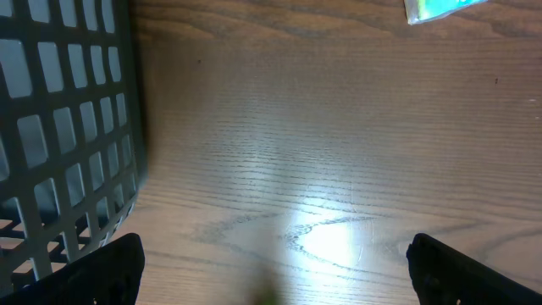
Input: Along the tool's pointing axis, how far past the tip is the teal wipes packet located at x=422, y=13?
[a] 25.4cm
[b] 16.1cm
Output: b
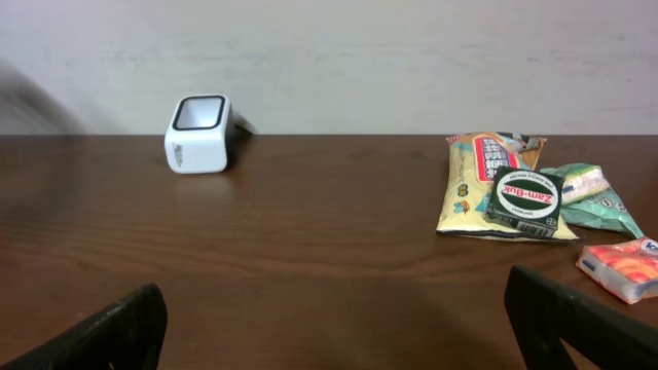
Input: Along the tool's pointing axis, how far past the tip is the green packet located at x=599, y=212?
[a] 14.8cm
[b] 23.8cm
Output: b
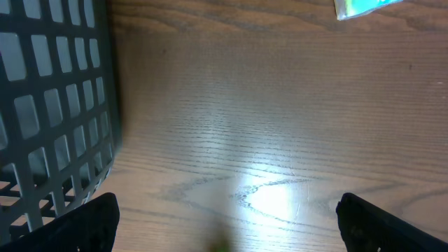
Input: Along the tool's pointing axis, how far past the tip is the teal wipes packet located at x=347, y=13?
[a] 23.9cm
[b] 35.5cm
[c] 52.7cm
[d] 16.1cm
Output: d
